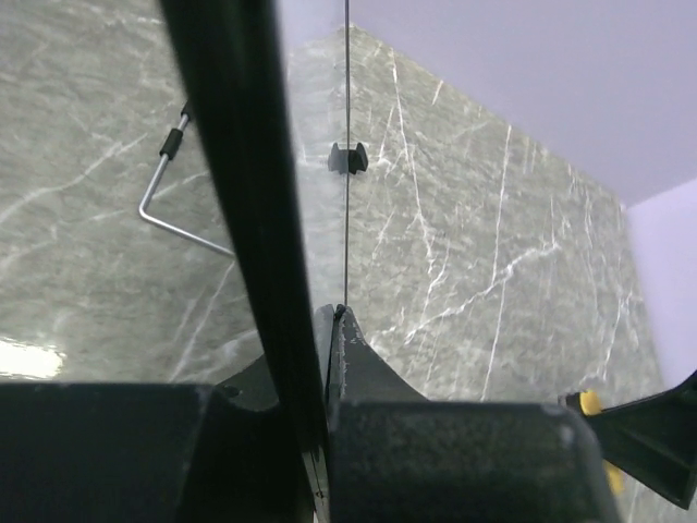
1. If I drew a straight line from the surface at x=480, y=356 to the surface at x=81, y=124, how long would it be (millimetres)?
Estimated: 432mm.
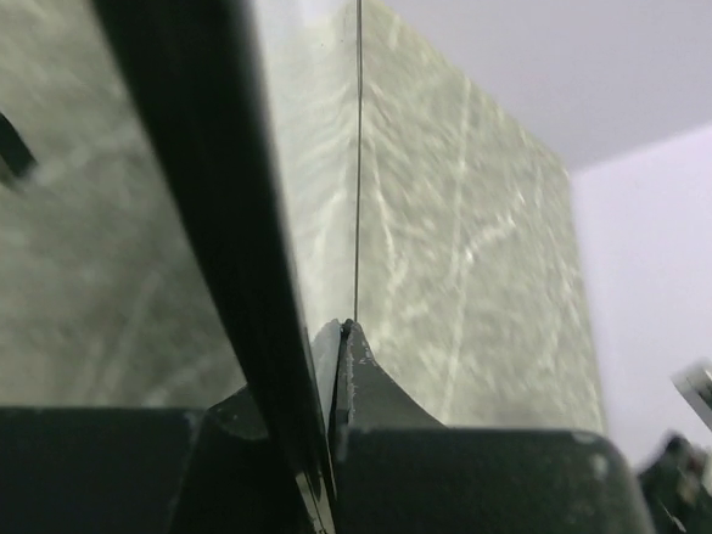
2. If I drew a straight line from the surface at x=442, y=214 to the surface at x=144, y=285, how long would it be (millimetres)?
Estimated: 339mm.
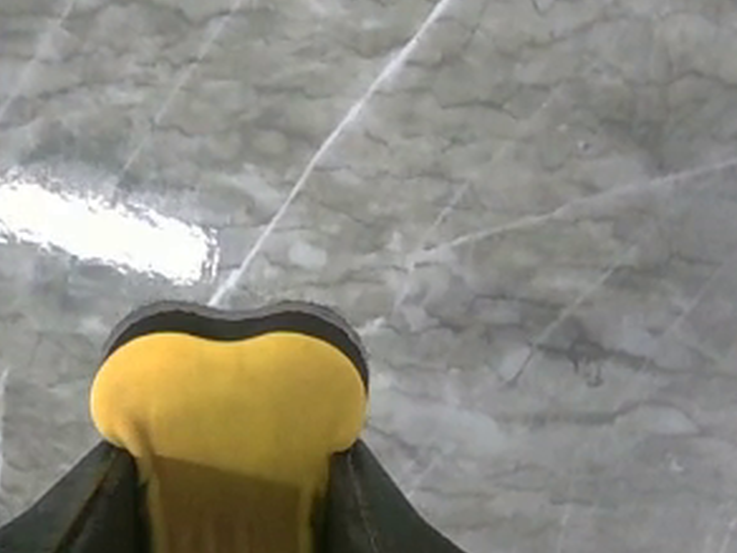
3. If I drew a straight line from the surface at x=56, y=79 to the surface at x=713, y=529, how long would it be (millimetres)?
Estimated: 214mm.
